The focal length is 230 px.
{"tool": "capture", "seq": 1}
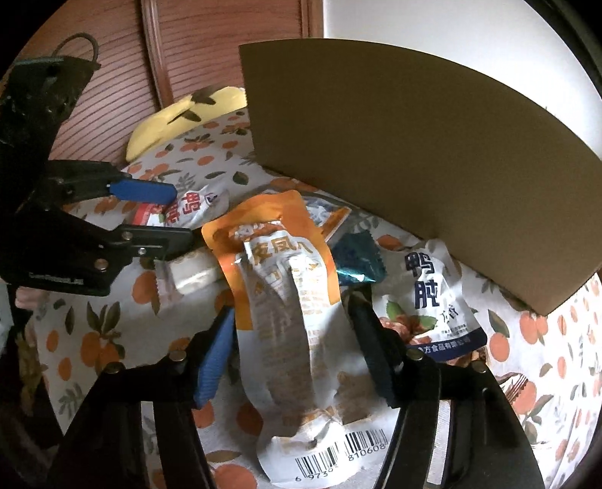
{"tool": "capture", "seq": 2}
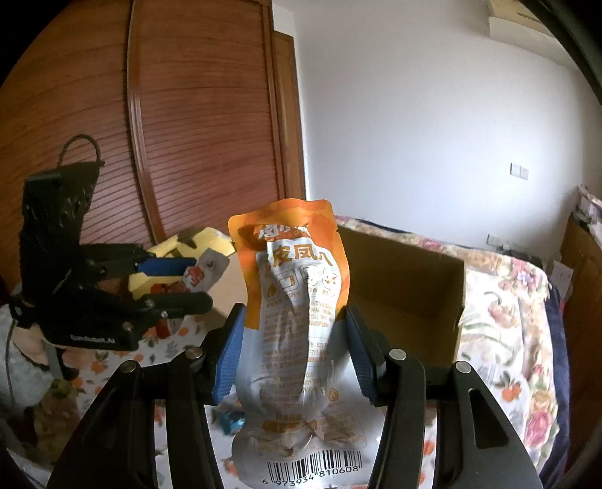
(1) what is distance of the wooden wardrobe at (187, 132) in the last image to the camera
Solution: 723 mm
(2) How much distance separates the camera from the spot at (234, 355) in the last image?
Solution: 89 mm
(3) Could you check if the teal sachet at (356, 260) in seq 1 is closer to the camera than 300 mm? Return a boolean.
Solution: true
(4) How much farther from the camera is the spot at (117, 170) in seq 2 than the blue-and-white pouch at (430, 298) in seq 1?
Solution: 472 mm
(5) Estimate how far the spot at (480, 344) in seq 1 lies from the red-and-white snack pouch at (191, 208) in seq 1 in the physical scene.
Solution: 203 mm
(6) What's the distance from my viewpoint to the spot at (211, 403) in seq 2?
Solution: 60 mm
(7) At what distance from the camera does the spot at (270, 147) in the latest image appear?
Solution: 1086 mm
